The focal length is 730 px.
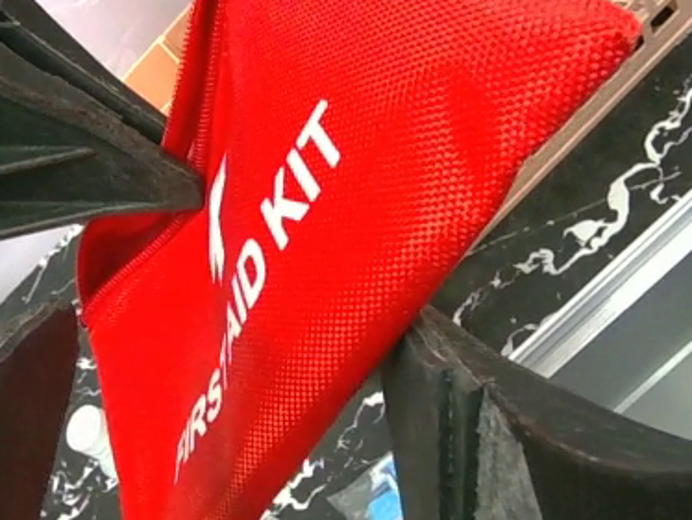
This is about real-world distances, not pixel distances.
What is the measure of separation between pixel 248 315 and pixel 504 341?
1.059 feet

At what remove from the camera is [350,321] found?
124 mm

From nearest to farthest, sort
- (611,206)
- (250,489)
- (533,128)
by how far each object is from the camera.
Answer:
(533,128) → (250,489) → (611,206)

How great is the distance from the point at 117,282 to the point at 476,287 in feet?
0.941

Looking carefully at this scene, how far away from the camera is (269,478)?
0.149 meters

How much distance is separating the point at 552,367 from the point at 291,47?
0.706 feet

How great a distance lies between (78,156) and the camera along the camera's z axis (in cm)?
19.5

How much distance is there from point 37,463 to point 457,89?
0.294 ft

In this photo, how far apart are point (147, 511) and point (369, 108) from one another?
136 mm

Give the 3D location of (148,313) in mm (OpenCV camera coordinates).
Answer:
(-60, 16, 217)

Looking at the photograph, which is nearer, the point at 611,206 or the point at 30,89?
the point at 30,89

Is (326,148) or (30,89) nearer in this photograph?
(326,148)

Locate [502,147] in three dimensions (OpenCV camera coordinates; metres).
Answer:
(0.021, -0.016, 0.102)

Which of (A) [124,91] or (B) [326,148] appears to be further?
(A) [124,91]

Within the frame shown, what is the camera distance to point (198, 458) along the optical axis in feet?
0.574

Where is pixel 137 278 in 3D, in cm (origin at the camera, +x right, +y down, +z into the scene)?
(-6.6, 0.6, 22.5)

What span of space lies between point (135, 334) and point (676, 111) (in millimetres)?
369

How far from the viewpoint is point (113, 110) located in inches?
7.85

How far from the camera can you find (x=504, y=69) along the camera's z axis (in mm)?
100

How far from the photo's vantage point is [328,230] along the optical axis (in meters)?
0.127

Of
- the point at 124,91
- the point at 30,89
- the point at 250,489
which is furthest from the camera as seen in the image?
the point at 124,91

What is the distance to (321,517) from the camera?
1.500 feet

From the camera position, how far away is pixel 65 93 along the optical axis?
0.186 meters
